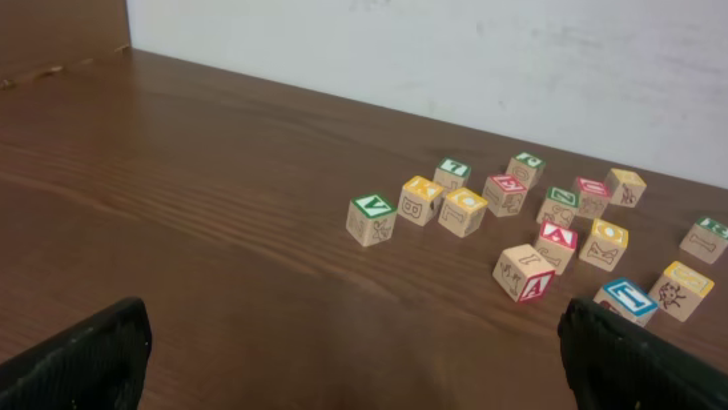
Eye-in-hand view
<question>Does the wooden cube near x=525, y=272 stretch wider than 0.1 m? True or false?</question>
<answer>False</answer>
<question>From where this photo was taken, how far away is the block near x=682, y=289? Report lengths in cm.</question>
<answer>It's about 33.3 cm away.</answer>
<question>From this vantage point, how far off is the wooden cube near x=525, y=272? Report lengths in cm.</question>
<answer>Looks like 32.0 cm.</answer>
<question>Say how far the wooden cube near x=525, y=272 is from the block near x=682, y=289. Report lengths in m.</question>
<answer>Approximately 0.130 m.</answer>
